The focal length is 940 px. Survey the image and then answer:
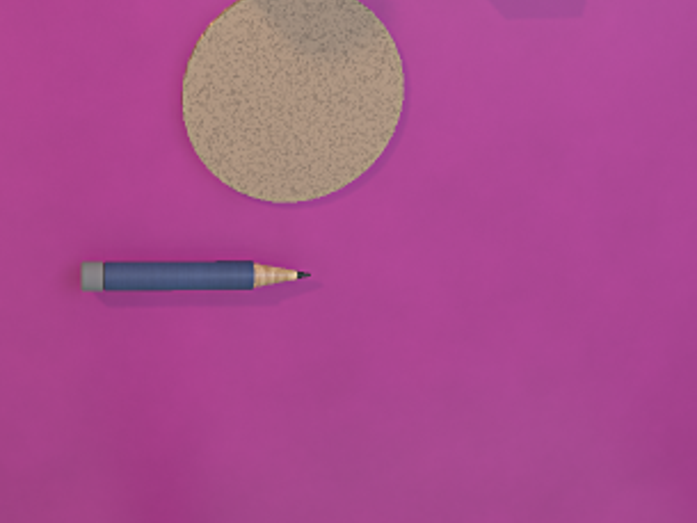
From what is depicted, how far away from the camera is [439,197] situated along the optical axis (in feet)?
1.412

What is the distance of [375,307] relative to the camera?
0.450m

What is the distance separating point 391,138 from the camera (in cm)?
41.1

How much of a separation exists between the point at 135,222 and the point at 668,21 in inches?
9.57

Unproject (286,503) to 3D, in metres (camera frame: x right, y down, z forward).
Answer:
(-0.033, 0.130, 0.497)

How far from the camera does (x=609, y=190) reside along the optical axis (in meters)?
0.449

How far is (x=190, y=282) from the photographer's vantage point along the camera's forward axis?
0.406m

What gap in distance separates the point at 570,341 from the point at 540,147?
0.366ft

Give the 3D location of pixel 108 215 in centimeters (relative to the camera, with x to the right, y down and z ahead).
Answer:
(-10.3, -2.0, 39.6)

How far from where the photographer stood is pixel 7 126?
368 millimetres

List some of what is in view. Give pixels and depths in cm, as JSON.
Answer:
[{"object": "marker", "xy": [179, 275], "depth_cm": 40.4}, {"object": "coaster", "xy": [293, 92], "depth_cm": 38.6}]

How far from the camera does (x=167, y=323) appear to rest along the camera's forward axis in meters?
0.428

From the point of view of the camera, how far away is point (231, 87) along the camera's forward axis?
379mm
